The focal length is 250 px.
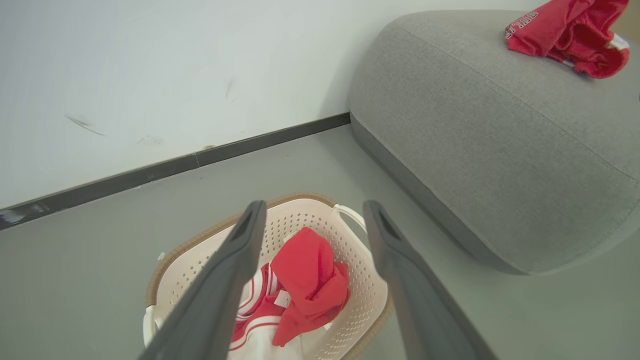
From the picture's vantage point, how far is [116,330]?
0.372 meters

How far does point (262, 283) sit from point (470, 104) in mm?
444

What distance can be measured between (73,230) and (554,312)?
1.003 metres

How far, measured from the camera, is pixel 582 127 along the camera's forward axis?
312 mm

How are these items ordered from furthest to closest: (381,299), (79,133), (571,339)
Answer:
(571,339)
(79,133)
(381,299)

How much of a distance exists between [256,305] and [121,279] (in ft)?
0.833

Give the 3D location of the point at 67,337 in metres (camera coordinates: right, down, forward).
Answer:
(-0.390, 0.254, 0.354)

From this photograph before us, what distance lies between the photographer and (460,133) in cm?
41.4

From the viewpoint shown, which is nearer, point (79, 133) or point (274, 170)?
point (79, 133)

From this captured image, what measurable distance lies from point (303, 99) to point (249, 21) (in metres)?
0.233

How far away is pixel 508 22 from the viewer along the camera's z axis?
493 mm

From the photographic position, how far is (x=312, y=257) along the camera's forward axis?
36.9 cm

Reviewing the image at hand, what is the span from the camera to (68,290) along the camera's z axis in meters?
0.394

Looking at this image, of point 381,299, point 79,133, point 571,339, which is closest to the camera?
point 381,299

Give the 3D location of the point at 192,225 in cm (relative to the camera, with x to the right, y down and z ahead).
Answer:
(-26.0, 10.5, 50.4)

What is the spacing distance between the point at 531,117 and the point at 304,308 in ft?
1.374

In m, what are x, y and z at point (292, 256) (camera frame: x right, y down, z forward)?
(-0.040, 0.127, 0.379)

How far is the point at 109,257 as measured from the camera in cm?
44.1

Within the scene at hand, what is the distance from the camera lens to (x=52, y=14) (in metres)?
0.286

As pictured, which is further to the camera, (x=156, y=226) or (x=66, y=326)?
(x=156, y=226)

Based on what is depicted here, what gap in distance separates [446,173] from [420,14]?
340 mm

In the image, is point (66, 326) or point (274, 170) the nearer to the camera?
point (66, 326)

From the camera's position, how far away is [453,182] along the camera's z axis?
1.501 ft
